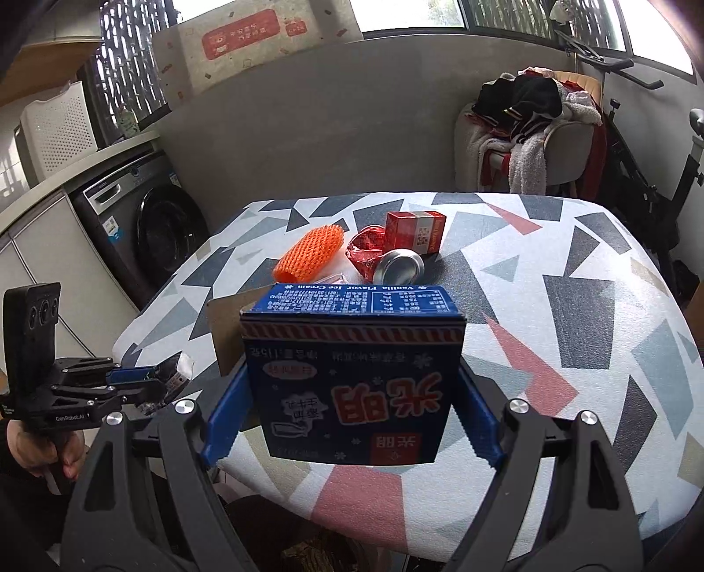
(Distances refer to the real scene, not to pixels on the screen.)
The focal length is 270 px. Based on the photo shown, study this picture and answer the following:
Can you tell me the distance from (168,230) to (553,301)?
1330 mm

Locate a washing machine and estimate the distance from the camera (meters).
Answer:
(145, 225), 0.769 meters

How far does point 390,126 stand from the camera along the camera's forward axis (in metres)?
1.068

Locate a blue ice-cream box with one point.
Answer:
[352, 352]

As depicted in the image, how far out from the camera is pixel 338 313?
9.3 cm

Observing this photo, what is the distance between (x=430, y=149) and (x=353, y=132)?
0.376 meters

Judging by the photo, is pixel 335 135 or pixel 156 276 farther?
pixel 335 135

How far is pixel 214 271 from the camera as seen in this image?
1.650 ft

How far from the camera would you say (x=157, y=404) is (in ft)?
0.542

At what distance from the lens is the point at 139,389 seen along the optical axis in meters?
0.151

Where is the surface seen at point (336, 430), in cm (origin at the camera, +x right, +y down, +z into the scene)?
(-0.7, 6.3, 10.3)

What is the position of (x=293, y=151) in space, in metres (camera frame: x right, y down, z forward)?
(-0.264, -0.585, 1.098)

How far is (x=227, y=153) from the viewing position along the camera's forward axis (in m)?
1.046

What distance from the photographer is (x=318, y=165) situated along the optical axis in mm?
1155

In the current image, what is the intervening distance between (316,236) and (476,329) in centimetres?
26.6

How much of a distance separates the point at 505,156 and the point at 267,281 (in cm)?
91.8

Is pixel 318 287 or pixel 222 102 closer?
pixel 318 287

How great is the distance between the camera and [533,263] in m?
0.308

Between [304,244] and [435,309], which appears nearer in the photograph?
[435,309]
